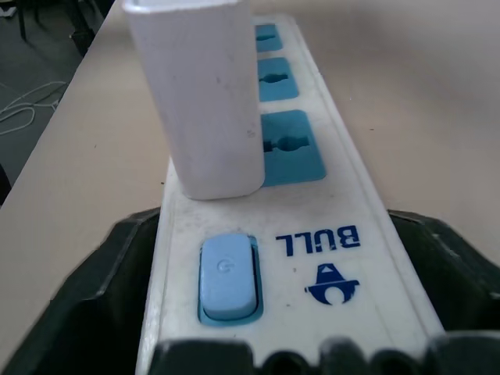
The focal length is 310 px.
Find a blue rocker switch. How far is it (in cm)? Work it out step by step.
Location: (227, 278)
Edge pixels: (228, 233), (228, 319)
Size in the image = 319 - 233 = 86 px
Real size ≈ 1.8 cm
Depth = focal length × real size / size in the image = 310 × 1.8 / 86 = 6.5 cm
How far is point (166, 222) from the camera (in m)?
0.077
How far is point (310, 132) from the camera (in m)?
0.095
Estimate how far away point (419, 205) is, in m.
0.121
